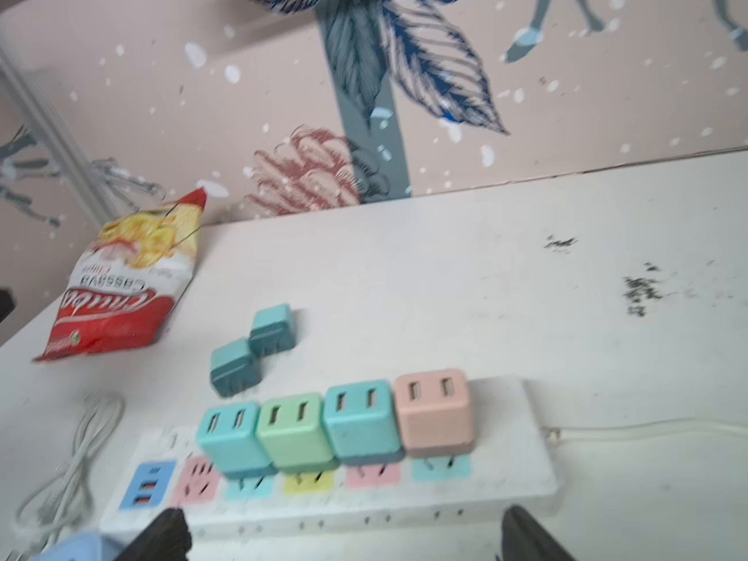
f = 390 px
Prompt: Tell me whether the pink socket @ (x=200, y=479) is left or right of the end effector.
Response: The pink socket @ (x=200, y=479)? left.

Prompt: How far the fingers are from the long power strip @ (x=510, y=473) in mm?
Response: Around 158 millimeters, I'd say.

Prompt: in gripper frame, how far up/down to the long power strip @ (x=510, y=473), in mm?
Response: Move the gripper 89 millimeters down.

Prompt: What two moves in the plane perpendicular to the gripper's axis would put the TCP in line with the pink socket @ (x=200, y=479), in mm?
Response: You'd move 99 millimeters left and 141 millimeters down.

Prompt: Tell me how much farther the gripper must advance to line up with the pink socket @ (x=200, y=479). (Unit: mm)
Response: Looks like 133 millimeters.

